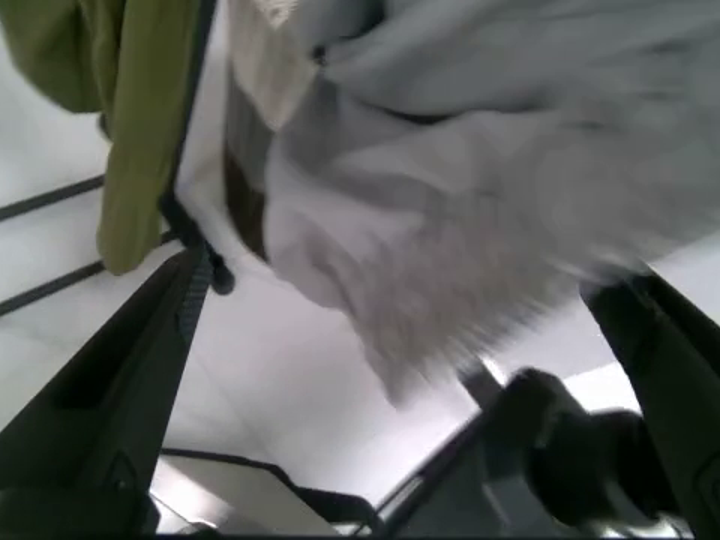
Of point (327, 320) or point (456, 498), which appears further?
point (327, 320)

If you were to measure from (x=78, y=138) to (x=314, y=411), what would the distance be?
64.3 cm

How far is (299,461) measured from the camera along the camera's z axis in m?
0.815

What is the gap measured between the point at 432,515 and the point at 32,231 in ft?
2.456

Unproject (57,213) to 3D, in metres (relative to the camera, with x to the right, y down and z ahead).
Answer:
(-0.498, -0.093, 0.797)

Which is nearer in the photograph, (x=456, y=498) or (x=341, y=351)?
(x=456, y=498)

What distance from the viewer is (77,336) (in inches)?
29.08

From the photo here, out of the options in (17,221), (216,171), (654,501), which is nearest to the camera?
(654,501)

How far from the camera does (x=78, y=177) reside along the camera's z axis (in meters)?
0.837

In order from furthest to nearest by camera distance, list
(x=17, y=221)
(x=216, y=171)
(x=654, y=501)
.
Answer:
(x=216, y=171), (x=17, y=221), (x=654, y=501)

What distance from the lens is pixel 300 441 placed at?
82.8cm

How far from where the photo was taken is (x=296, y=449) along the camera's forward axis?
2.688ft

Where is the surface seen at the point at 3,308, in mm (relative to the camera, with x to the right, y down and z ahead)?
(-524, 56, 709)

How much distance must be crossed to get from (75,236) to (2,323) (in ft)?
0.564

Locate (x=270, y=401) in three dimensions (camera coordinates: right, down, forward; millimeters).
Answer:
(-152, 225, 834)

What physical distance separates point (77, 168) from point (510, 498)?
0.846 meters

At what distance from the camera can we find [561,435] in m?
0.371

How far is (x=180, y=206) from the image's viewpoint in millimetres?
891

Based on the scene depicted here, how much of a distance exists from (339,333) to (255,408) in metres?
0.215

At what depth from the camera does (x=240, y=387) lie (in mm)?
817

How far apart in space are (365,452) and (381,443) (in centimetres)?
3.9

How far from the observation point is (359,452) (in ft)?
2.861

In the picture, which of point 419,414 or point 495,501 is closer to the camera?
point 495,501
